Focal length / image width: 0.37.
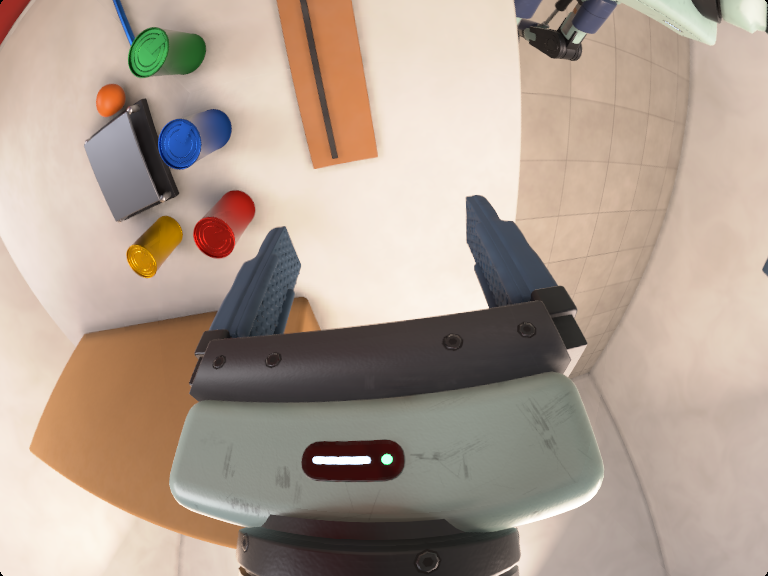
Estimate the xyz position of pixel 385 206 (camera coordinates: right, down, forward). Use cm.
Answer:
(0.2, -12.2, 41.9)

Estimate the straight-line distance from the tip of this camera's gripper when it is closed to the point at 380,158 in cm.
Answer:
26.6

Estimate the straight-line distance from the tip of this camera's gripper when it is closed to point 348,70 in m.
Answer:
0.28

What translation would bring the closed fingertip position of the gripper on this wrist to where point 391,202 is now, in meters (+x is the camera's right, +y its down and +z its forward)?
(0.015, -0.097, 0.265)

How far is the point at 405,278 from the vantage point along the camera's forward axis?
50.9 centimetres

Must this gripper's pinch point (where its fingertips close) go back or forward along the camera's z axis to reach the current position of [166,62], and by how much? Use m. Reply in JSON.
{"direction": "forward", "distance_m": 0.028}

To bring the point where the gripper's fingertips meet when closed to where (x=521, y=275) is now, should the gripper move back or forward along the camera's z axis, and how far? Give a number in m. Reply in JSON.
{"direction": "back", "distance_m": 0.063}

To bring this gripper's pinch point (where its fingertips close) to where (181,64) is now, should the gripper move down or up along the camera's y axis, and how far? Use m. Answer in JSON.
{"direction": "up", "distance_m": 0.237}

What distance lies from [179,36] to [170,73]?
0.05 meters

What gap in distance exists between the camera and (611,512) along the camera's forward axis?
1334 mm

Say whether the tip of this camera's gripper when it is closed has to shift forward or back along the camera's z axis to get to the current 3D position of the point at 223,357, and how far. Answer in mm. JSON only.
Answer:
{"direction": "back", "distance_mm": 82}

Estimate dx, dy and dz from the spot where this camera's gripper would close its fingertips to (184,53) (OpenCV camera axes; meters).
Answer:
(-0.229, -0.243, 0.046)

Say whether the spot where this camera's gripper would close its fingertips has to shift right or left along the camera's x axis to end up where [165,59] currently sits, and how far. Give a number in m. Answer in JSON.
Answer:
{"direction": "left", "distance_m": 0.229}

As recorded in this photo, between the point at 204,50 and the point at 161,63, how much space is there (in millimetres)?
93

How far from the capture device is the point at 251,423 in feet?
0.17

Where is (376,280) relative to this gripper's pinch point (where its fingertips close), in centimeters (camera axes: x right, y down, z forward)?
(-1.0, 1.7, 35.6)

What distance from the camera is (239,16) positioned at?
0.21 meters

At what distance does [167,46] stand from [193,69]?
9.3cm

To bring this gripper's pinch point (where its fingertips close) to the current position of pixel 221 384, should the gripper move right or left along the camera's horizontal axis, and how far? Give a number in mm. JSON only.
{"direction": "left", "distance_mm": 38}

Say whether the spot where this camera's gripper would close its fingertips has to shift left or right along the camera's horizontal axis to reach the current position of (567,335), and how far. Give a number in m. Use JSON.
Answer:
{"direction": "right", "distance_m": 0.054}
